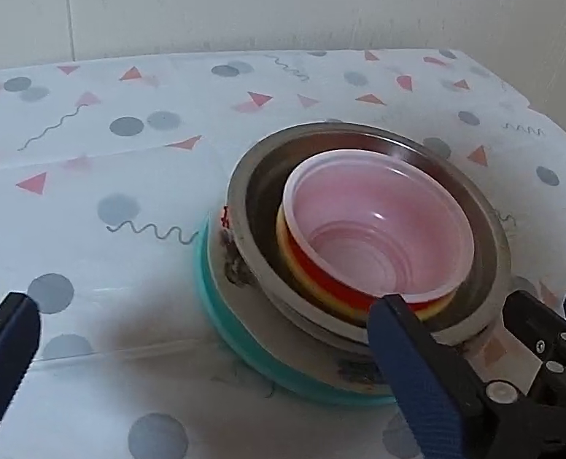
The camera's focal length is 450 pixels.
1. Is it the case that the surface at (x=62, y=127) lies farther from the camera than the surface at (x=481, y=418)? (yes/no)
Yes
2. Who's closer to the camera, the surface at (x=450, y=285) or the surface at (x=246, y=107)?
surface at (x=450, y=285)
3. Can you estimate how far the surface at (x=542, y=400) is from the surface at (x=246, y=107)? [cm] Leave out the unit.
38.0
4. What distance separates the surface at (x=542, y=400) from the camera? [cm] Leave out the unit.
11.2
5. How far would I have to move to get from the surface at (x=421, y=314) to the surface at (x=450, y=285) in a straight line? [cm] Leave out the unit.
2.4
